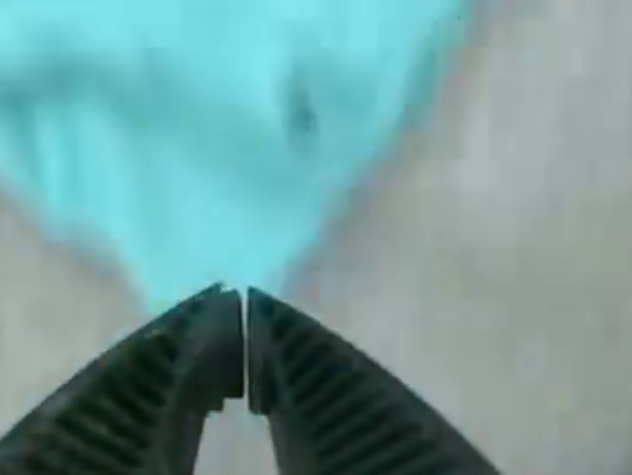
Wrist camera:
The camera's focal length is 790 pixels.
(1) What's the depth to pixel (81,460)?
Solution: approximately 9.3cm
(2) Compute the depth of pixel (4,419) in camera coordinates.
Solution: approximately 20.6cm
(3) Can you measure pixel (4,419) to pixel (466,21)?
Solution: approximately 15.3cm
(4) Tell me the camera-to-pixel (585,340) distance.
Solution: approximately 22.0cm
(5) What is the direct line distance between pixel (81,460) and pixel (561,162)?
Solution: approximately 14.7cm
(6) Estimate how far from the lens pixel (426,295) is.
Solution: approximately 20.9cm
